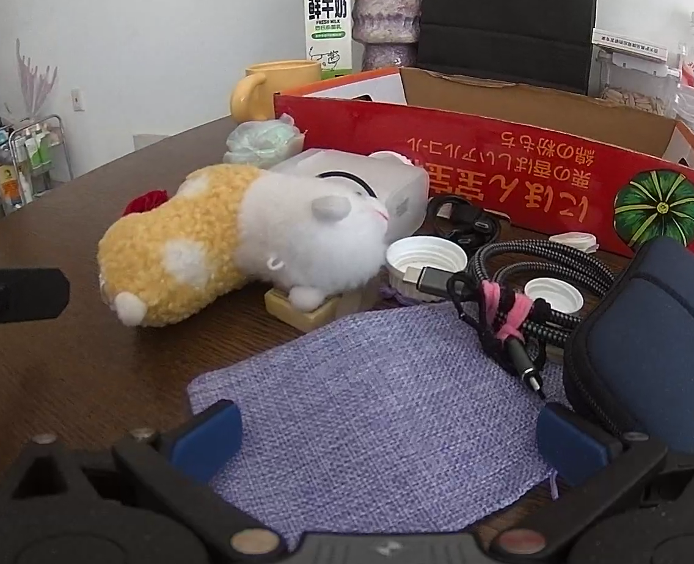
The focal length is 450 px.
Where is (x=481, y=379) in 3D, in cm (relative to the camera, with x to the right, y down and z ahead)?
(5.0, 3.7, 16.3)

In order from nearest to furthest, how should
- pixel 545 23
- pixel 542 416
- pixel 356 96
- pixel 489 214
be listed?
pixel 542 416 → pixel 489 214 → pixel 356 96 → pixel 545 23

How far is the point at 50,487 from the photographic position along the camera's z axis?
70mm

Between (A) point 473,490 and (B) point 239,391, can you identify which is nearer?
(A) point 473,490

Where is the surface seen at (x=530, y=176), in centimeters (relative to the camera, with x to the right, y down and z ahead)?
(11.3, -6.7, 26.1)

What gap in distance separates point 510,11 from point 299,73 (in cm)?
31.0

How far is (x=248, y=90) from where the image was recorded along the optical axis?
0.465 meters

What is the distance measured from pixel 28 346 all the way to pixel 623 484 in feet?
0.854

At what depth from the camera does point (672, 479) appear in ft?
0.219

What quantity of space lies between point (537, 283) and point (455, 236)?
58mm

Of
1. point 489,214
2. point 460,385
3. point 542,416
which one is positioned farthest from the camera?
point 489,214

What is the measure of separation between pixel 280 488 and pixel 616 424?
0.345 feet

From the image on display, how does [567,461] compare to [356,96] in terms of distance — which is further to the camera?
[356,96]

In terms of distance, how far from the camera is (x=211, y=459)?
0.108 m

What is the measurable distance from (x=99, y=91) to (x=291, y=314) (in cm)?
151.4

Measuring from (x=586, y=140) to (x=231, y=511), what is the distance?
25.8 cm

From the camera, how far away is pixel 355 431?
14.4 cm

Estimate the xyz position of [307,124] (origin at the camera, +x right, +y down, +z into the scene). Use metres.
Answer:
(-0.031, -0.117, 0.325)

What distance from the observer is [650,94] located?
18.40 inches

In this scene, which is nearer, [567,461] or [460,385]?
[567,461]

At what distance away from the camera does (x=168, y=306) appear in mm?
188

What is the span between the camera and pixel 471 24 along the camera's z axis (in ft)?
1.844

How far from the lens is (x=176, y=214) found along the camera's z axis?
0.196m
